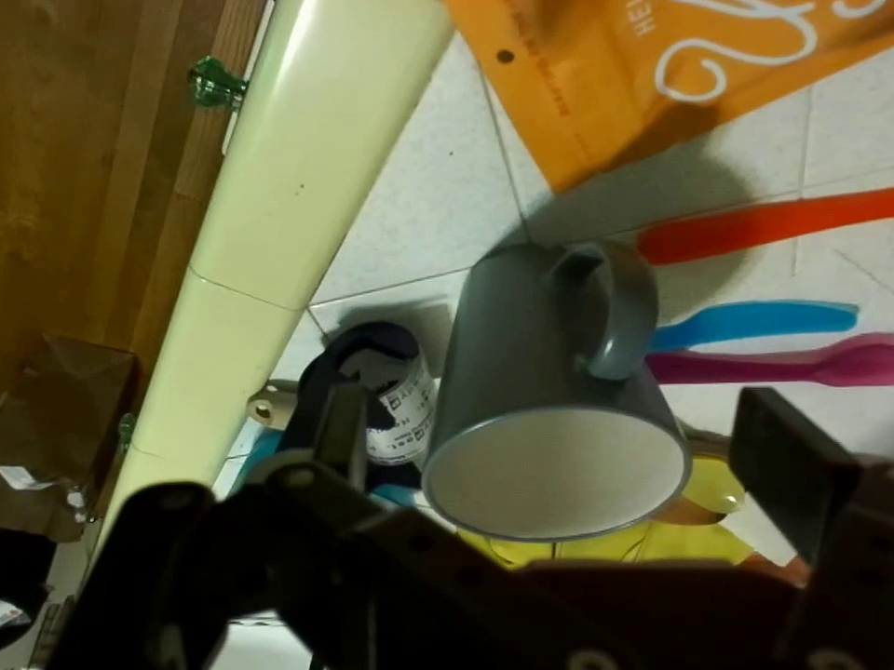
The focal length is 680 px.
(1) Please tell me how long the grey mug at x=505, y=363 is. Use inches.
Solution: approx. 4.8 in
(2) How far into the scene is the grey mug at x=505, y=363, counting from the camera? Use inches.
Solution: approx. 9.4 in
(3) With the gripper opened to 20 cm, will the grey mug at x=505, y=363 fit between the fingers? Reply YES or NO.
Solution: YES
